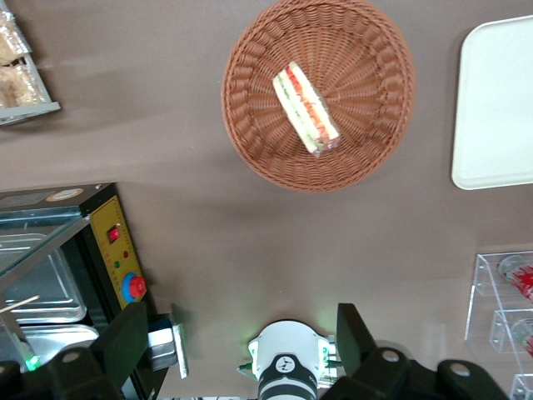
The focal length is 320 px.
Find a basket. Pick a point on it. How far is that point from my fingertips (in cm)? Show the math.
Where the fingertips would meet: at (244, 307), depth ≈ 16.3 cm
Basket: at (251, 124), depth ≈ 55.3 cm
Ahead = object depth - fingertip depth = 55.3 - 16.3 = 39.0 cm
Right of the fingertips ≈ -1.8 cm
Down from the fingertips ≈ -18.9 cm
Distance = sqrt(ahead^2 + right^2 + down^2) = sqrt(39.0^2 + (-1.8)^2 + (-18.9)^2) = 43.4 cm
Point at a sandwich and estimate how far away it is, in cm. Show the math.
Position in the image: (306, 107)
Edge pixels: (288, 118), (321, 99)
Size in pixels = sqrt((321 - 288)^2 + (118 - 99)^2) = 38 px
Physical size ≈ 5.3 cm
Distance from the camera = focal length * physical size / size in pixels = 320 * 5.3 / 38 = 44.6 cm
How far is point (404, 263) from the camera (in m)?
0.660
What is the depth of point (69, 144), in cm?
61.2
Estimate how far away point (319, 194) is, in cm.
61.3
